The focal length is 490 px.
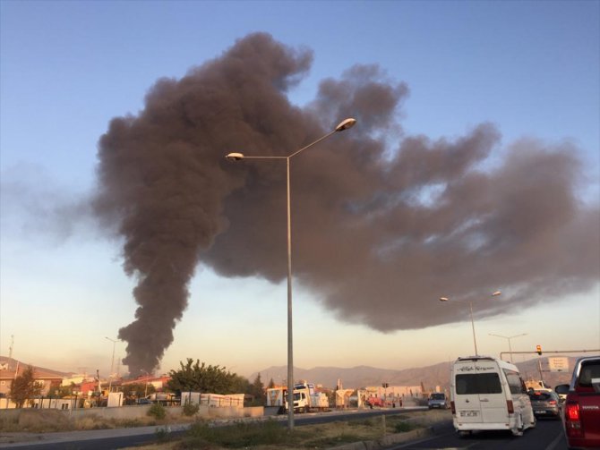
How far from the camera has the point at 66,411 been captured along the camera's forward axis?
3081 centimetres

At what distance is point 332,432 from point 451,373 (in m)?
4.47

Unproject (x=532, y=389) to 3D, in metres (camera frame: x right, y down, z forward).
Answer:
(12.14, 8.60, 25.81)

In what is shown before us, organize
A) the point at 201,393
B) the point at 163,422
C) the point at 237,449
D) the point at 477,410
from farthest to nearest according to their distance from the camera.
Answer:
the point at 201,393
the point at 163,422
the point at 477,410
the point at 237,449

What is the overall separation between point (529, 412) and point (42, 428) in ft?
77.2

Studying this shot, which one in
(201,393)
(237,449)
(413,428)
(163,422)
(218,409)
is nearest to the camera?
(237,449)

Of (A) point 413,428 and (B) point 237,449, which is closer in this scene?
(B) point 237,449

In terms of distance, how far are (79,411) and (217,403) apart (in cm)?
1674

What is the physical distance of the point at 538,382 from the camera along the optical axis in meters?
52.6

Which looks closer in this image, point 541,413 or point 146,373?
point 541,413

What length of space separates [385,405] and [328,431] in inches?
2446

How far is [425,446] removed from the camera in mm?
13711

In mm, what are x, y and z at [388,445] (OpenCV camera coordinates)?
(2617, 6536, 14664)

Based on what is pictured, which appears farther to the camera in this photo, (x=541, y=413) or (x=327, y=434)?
(x=541, y=413)

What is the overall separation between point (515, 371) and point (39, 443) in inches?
719

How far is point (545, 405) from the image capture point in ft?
85.9

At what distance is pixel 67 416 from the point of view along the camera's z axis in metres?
29.8

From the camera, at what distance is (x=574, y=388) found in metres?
6.61

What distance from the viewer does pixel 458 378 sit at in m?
16.2

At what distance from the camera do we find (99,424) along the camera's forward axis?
29438mm

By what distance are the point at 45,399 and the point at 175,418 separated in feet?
74.6

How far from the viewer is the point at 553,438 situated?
49.5 feet

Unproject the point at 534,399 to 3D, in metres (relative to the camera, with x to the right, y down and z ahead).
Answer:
(12.73, 9.49, 26.86)
